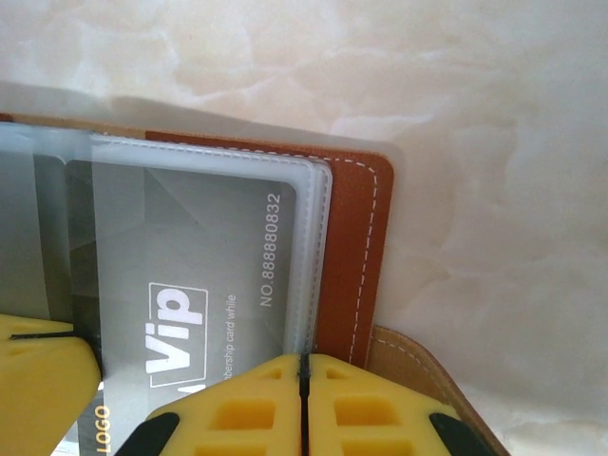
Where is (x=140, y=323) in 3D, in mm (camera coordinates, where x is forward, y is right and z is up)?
(94, -42, -23)

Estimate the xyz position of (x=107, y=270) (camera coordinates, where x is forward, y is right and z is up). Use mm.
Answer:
(92, -49, -10)

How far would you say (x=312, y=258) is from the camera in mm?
85

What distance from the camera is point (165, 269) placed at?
0.294ft

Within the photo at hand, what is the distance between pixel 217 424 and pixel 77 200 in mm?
62

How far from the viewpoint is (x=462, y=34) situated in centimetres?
7.3

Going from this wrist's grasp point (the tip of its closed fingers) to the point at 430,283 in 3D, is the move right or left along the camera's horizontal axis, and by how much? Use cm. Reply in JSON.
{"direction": "right", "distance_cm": 2.8}

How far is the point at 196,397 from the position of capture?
6.9cm

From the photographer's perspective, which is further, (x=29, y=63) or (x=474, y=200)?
(x=29, y=63)

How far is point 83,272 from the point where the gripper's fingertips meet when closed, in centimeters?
6.2

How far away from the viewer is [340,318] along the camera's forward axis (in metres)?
0.09

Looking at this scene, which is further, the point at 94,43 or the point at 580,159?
the point at 94,43

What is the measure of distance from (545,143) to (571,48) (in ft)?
0.06

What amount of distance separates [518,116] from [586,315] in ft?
0.15

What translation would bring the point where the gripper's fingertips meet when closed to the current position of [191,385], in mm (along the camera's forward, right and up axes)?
(4, -30, -5)

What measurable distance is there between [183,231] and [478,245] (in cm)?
6.6

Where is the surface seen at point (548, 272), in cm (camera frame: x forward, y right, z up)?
(7.9, 5.2, -0.9)

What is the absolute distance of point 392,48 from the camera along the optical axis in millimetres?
77

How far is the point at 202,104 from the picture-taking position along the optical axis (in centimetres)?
9.0

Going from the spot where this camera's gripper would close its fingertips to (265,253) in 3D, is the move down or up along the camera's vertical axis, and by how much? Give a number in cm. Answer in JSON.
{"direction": "up", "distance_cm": 3.0}

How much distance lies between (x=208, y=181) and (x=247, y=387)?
44 millimetres

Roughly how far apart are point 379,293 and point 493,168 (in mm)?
37

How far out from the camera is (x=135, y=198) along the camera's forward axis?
8.6 cm

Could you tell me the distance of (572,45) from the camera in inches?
2.71
